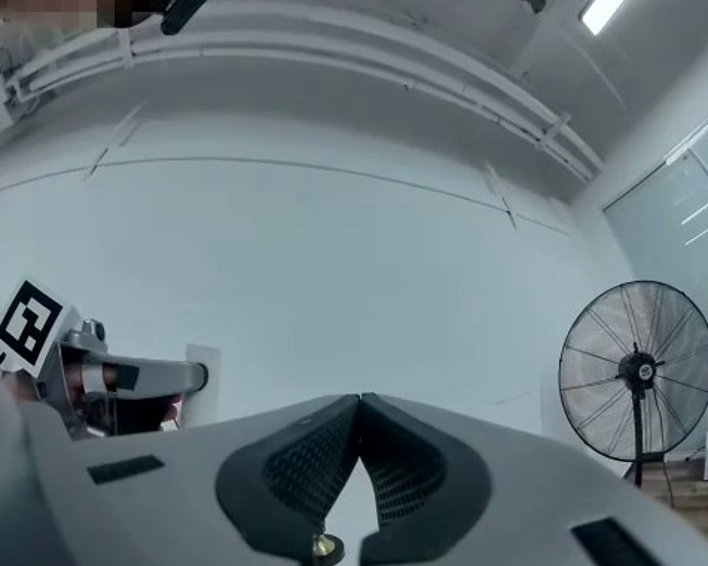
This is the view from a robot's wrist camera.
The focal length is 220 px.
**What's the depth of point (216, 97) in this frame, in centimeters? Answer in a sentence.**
In this image, the depth of point (216, 97) is roughly 118.9 centimeters.

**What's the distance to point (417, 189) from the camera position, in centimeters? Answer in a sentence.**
Point (417, 189) appears at a camera distance of 118.7 centimeters.

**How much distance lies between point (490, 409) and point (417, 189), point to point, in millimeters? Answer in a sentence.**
The 3D distance between point (490, 409) and point (417, 189) comes to 1150 millimeters.

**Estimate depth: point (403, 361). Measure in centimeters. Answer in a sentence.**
Point (403, 361) lies at roughly 75.5 centimeters from the camera.

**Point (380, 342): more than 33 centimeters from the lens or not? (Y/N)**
Y

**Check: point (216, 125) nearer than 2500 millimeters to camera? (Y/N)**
Y

